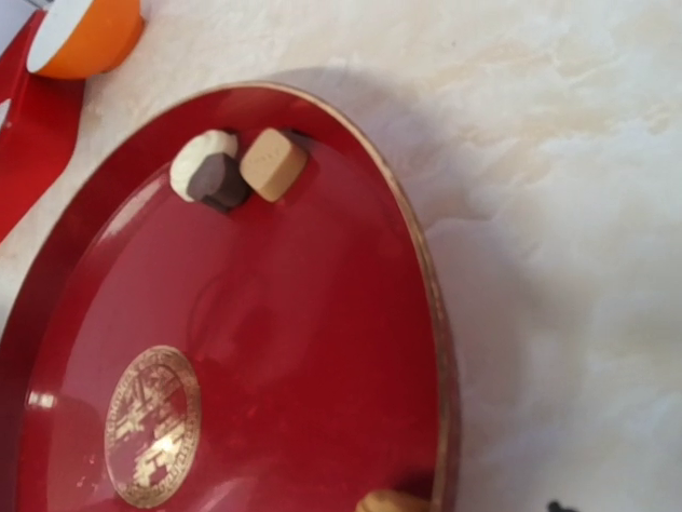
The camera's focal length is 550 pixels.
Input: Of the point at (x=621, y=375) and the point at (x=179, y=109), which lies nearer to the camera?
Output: The point at (x=621, y=375)
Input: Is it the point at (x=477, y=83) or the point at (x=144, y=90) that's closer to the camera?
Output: The point at (x=477, y=83)
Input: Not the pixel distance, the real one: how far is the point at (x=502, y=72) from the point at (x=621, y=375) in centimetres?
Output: About 10.8 cm
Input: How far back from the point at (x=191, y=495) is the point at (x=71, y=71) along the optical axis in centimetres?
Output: About 18.5 cm
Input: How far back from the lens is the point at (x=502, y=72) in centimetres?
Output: About 18.0 cm
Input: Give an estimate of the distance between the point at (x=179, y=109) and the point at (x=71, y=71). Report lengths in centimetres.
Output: About 18.8 cm
